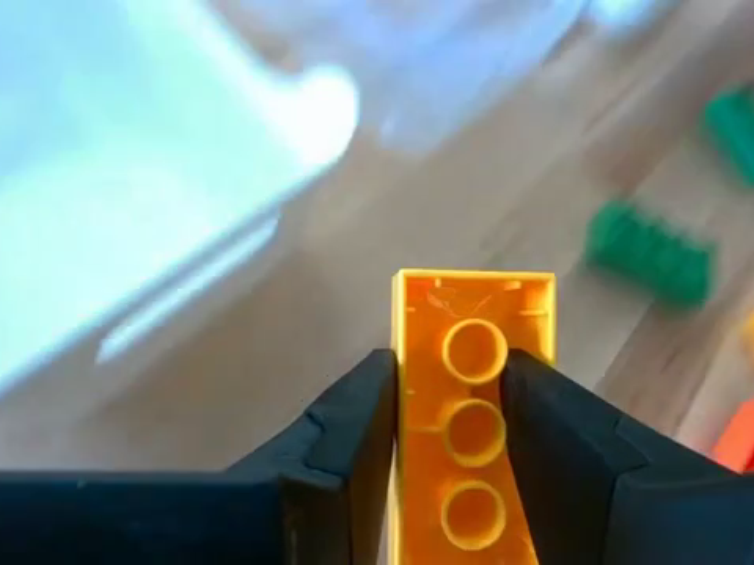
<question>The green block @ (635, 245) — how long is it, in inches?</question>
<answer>~2.7 inches.</answer>
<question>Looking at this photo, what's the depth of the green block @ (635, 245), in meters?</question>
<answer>~0.252 meters.</answer>
